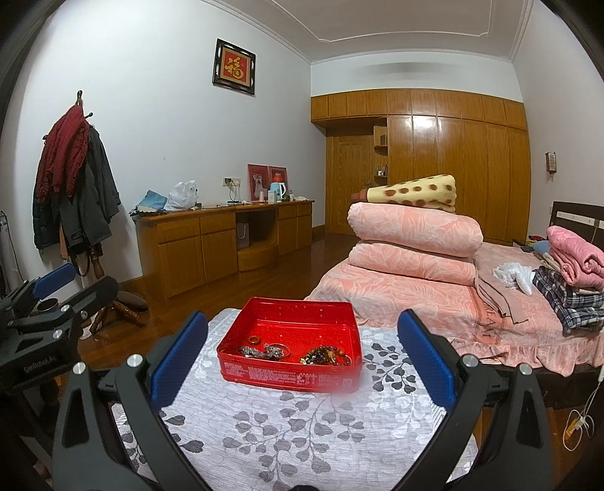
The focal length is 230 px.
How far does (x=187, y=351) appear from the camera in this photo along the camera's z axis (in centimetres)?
8.6

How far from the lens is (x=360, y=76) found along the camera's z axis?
9.589 feet

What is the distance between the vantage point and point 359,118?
3.184 meters

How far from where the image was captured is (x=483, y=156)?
2288 millimetres

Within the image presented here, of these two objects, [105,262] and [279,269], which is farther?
[279,269]

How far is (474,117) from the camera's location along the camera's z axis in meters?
2.198

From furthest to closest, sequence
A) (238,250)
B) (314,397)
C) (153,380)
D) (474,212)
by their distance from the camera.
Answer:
(474,212) > (238,250) > (314,397) > (153,380)

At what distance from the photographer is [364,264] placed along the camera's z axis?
106.6 centimetres

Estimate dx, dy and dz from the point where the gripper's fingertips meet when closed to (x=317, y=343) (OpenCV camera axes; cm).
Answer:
(3.1, 17.5, 35.3)

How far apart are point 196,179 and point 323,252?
1737 mm

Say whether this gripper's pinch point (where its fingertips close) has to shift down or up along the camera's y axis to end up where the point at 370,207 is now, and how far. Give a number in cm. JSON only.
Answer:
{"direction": "up", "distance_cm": 22.2}

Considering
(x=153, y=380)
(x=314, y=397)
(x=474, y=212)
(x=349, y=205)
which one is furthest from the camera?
(x=349, y=205)

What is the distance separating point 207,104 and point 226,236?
4.626ft

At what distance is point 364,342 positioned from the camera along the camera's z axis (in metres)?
0.477

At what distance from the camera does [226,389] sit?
334mm

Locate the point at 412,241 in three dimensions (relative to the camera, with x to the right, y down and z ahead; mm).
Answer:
(474, -26, 931)

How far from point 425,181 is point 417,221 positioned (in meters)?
0.209

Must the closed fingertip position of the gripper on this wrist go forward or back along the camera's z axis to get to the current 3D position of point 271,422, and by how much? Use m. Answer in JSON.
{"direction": "forward", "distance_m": 0.147}

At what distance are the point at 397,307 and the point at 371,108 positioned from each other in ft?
10.736

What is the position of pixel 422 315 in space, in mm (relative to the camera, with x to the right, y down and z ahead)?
(438, 248, 746)

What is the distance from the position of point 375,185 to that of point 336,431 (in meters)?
3.802

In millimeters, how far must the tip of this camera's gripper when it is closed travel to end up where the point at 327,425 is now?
272

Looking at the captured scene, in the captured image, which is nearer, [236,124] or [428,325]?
[428,325]

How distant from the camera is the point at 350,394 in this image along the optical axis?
33.2cm

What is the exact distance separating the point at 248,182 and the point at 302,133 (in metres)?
1.441

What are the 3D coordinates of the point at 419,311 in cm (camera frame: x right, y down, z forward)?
(42.8, 23.4, 75.2)

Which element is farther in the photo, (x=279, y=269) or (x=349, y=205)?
(x=349, y=205)
